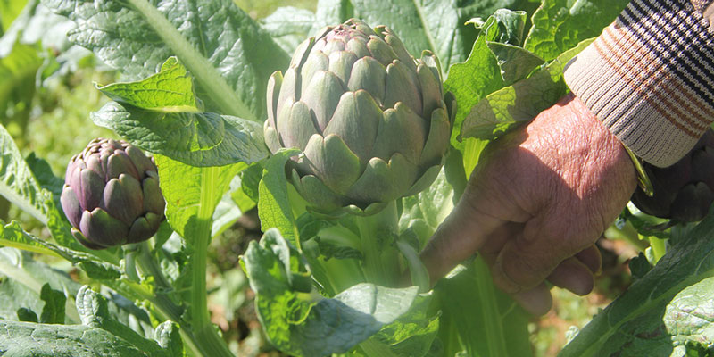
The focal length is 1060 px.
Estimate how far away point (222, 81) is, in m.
0.78
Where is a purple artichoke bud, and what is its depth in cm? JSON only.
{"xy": [112, 195], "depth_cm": 68.7}
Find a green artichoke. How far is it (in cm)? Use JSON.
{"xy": [359, 119], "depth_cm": 60.3}
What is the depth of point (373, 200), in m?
0.62
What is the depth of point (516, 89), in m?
0.69
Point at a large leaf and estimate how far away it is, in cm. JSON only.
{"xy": [178, 121], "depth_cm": 60.8}
